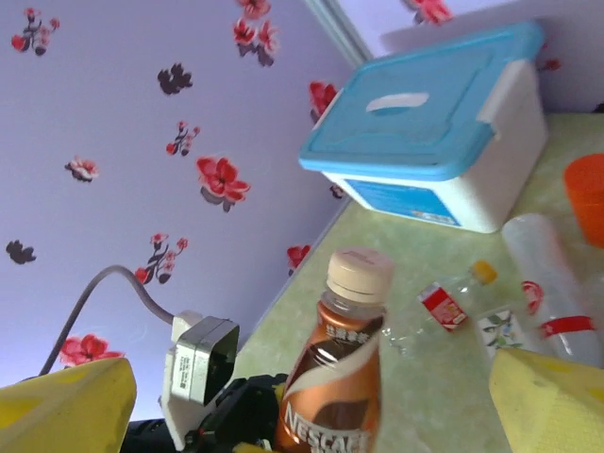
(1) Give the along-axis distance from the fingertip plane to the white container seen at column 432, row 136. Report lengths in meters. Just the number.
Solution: 0.380
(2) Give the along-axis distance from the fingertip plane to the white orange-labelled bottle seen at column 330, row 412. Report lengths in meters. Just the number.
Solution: 0.062
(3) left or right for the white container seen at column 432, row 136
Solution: right
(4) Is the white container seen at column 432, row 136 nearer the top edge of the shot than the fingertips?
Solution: yes
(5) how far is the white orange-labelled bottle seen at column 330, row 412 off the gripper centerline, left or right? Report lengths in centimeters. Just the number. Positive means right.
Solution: 1.2
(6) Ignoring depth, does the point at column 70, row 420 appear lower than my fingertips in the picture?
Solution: yes
